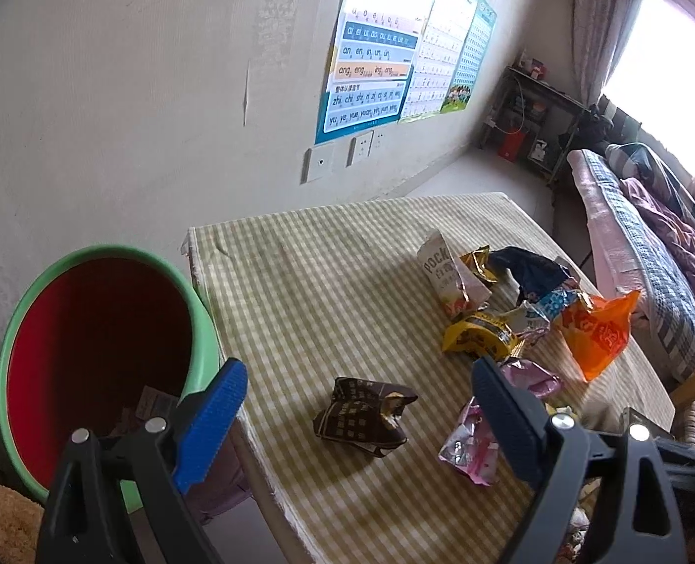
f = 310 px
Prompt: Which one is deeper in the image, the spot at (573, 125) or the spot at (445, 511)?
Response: The spot at (573, 125)

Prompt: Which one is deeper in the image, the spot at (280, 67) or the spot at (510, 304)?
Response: The spot at (280, 67)

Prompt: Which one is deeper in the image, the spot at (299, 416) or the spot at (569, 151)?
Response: The spot at (569, 151)

